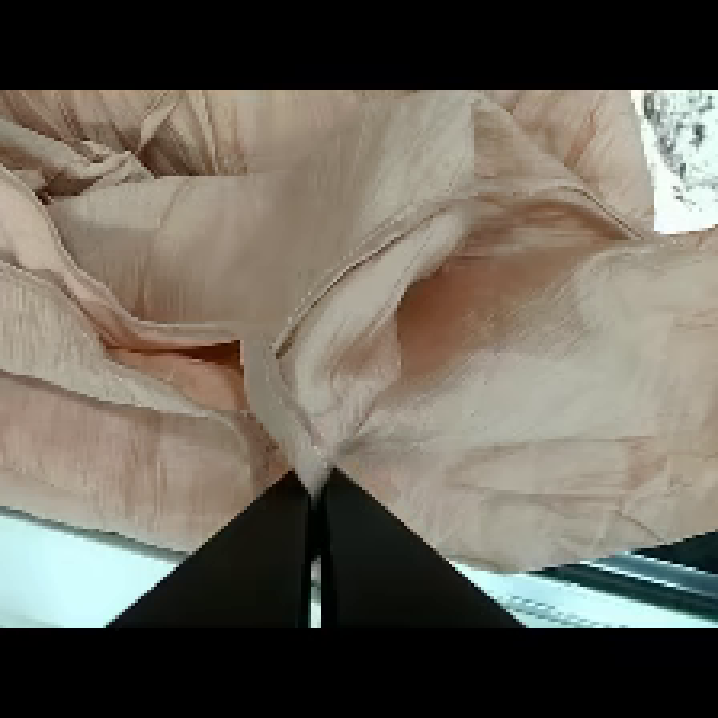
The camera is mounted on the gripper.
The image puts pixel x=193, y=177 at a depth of 361mm.
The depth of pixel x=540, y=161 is 336mm.
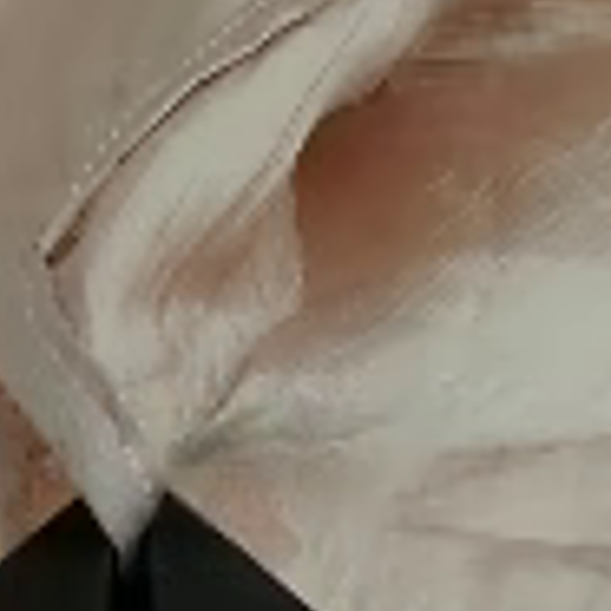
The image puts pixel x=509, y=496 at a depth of 364mm.
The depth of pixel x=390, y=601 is 369mm.
